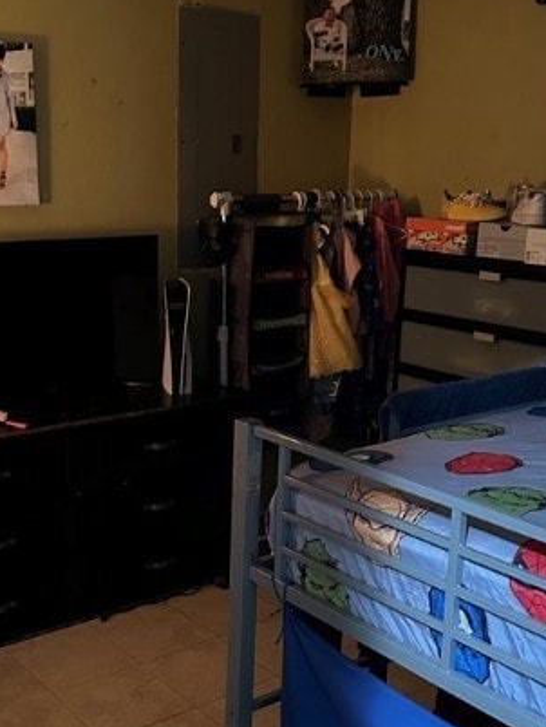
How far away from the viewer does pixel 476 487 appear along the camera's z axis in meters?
1.66

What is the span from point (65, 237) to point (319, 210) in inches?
39.8

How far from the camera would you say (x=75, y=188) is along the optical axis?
3.53 m

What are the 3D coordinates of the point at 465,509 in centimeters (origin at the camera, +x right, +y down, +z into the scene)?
(28, 22, 142)

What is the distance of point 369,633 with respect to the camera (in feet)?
5.46

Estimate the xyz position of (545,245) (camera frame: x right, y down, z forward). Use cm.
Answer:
(88, -38, 317)

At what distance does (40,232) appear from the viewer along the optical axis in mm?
3456

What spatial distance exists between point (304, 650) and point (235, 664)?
0.72ft

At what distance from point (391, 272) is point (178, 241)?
0.87 m

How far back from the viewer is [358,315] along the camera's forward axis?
385 centimetres

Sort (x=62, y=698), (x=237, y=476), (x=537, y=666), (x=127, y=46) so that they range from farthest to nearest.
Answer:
1. (x=127, y=46)
2. (x=62, y=698)
3. (x=237, y=476)
4. (x=537, y=666)

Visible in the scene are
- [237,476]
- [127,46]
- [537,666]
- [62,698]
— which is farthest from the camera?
[127,46]

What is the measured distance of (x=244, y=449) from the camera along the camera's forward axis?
71.9 inches

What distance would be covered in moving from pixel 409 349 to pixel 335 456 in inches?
82.4

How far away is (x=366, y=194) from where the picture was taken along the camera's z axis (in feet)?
13.2

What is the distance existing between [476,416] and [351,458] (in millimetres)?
589

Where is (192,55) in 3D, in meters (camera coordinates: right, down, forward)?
(-0.32, -1.19, 3.76)

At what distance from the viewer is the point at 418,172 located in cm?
411

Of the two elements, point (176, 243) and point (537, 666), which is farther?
point (176, 243)

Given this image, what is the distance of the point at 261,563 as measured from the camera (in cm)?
191

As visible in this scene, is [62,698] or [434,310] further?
[434,310]

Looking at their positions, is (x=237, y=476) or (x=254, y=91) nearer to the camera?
(x=237, y=476)

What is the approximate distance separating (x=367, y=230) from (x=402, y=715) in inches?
100
